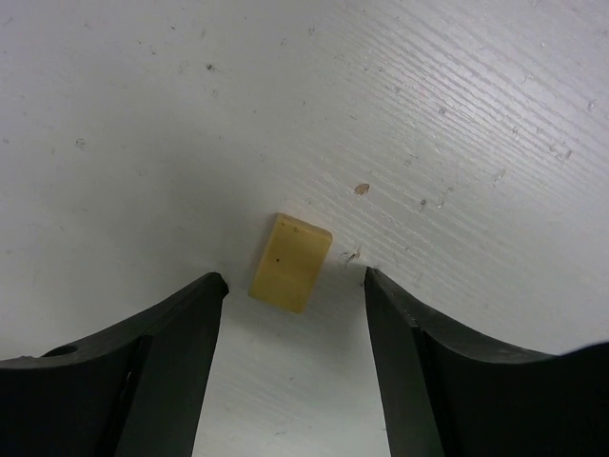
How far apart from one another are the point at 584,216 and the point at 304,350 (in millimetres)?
125

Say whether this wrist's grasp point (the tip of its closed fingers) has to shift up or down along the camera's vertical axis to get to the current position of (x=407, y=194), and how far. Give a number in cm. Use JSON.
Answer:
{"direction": "up", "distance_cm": 3.3}

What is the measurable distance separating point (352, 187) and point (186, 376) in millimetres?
86

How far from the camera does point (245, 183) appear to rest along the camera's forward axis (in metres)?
0.14

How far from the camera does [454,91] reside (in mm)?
136

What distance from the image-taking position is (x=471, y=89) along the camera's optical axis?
13.5 cm

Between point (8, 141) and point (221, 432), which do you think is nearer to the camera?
point (8, 141)

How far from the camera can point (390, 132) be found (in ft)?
0.46

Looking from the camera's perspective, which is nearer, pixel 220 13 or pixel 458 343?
pixel 458 343

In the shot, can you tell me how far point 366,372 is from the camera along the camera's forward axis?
16.2cm

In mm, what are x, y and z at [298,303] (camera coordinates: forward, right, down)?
(151, -3, 29)

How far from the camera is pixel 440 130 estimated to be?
0.455 feet

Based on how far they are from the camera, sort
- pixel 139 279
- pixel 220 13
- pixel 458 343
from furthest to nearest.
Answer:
1. pixel 139 279
2. pixel 220 13
3. pixel 458 343

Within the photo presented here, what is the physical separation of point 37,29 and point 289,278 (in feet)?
0.41

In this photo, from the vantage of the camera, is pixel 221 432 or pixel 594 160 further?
pixel 221 432

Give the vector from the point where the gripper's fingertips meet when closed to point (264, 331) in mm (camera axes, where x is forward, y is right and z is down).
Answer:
(8, -12, 23)

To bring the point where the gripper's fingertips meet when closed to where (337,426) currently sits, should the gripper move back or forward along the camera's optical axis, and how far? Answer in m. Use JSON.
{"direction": "forward", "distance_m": 0.020}

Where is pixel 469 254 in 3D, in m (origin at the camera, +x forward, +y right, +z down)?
(0.150, 0.065, 0.009)

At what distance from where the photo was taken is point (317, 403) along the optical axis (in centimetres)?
16.6

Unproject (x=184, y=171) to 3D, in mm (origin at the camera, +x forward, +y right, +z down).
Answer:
(142, -46, -22)

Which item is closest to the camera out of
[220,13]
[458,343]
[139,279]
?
[458,343]

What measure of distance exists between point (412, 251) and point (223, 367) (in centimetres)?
9.4

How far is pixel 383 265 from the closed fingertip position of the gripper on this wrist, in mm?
36

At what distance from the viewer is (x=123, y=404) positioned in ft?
0.23

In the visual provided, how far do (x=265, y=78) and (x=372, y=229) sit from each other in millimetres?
69

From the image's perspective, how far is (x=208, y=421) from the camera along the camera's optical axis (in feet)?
0.55

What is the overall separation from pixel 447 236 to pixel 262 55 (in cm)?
9.7
